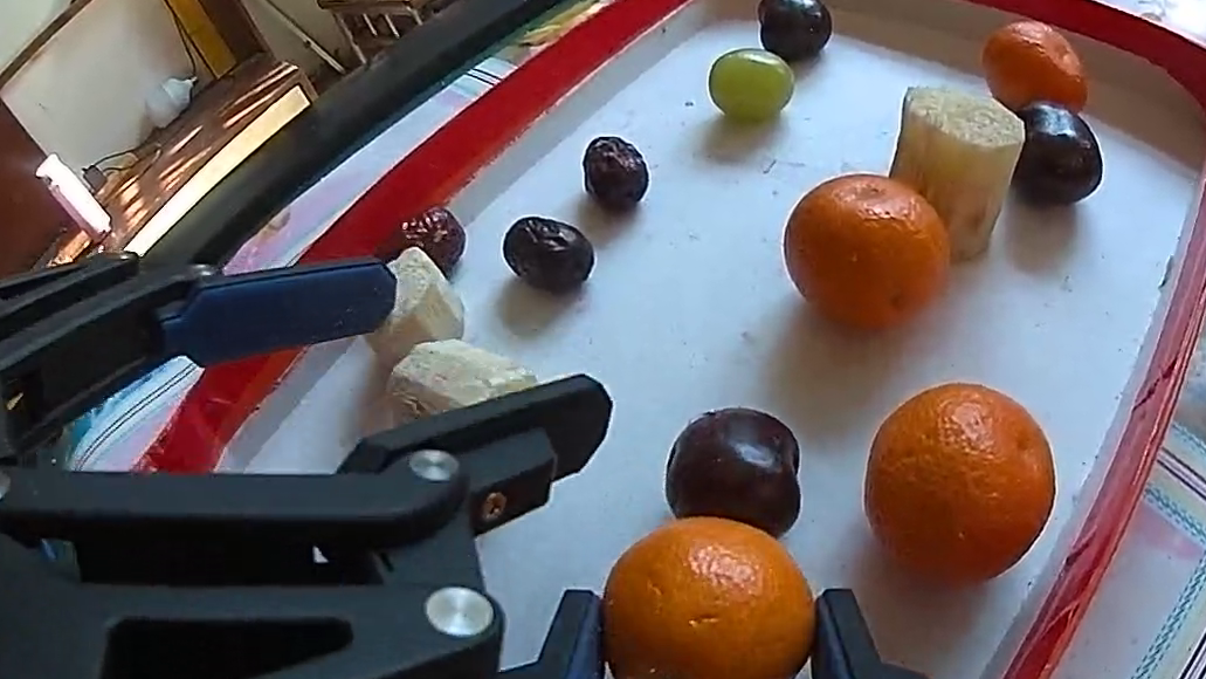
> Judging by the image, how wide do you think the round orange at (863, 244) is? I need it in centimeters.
3.4
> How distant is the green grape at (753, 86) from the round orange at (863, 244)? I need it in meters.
0.087
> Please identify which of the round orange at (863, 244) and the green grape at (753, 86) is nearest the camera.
round orange
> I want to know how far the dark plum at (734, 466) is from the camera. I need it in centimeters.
12.9
